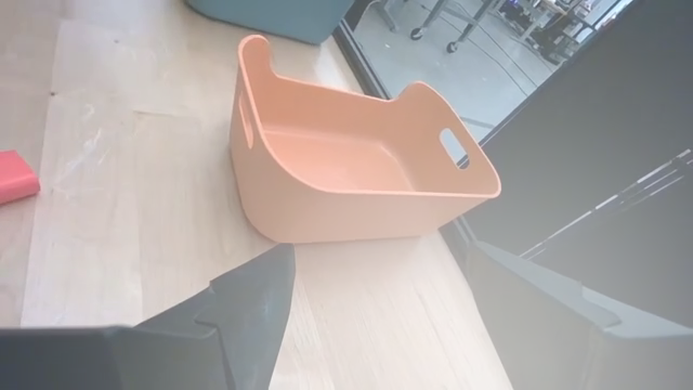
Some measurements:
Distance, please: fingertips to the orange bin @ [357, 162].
About 236 mm
